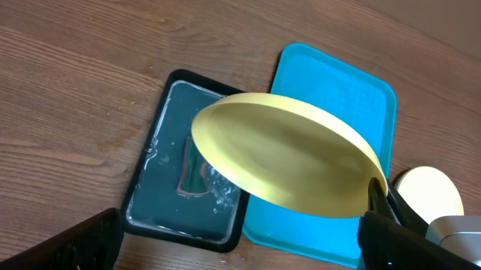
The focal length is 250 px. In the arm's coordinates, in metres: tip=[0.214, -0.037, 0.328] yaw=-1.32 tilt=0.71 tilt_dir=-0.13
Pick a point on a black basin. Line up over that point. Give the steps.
Black basin: at (162, 187)
Spot straight below the gripper: (179, 193)
Gap right in the image ≈ -0.027 m
Gap up in the image ≈ 0.010 m
Image right, in the arm's axes = (cos(yaw), sin(yaw)) = (cos(-1.32), sin(-1.32)) = (0.248, -0.969)
Image up, in the arm's axes = (-sin(yaw), cos(yaw)) = (0.969, 0.248)
Move = gap right × image right + gap up × image up = -0.027 × (0.248, -0.969) + 0.010 × (0.969, 0.248) = (0.003, 0.029) m
New position = tip + move = (0.214, -0.037) + (0.003, 0.029) = (0.217, -0.008) m
Length of the move = √(0.003² + 0.029²) = 0.029 m
Lined up before the move (within 0.02 m)? 0.029 ≥ 0.02, so no
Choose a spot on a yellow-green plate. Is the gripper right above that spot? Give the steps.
Yellow-green plate: at (285, 153)
Spot straight below the gripper: (179, 193)
Gap right in the image ≈ 0.087 m
Gap up in the image ≈ 0.046 m
Image right, in the arm's axes = (cos(yaw), sin(yaw)) = (cos(-1.32), sin(-1.32)) = (0.248, -0.969)
Image up, in the arm's axes = (-sin(yaw), cos(yaw)) = (0.969, 0.248)
Move = gap right × image right + gap up × image up = 0.087 × (0.248, -0.969) + 0.046 × (0.969, 0.248) = (0.066, -0.073) m
New position = tip + move = (0.214, -0.037) + (0.066, -0.073) = (0.280, -0.110) m
Length of the move = √(0.066² + (-0.073)²) = 0.098 m
Lined up (within 0.02 m)? 0.098 ≥ 0.02, so no
